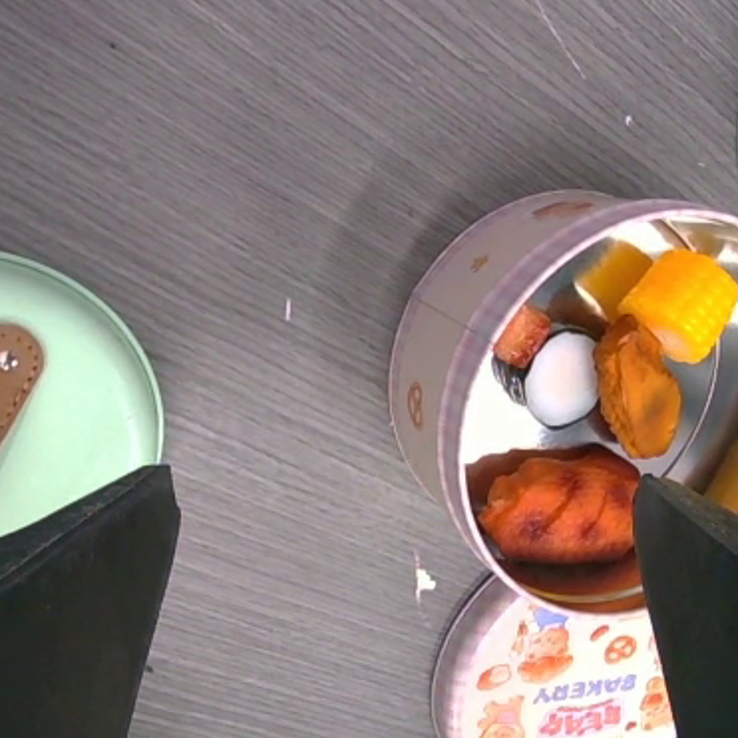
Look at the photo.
**Question:** To get farther from the printed bakery lid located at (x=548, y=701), which way should the gripper slide sideways in the camera's view, left or right?
**Answer:** left

**Question:** From the camera's view, which way should the gripper move to reach the printed bakery lid: left or right?
**Answer:** right

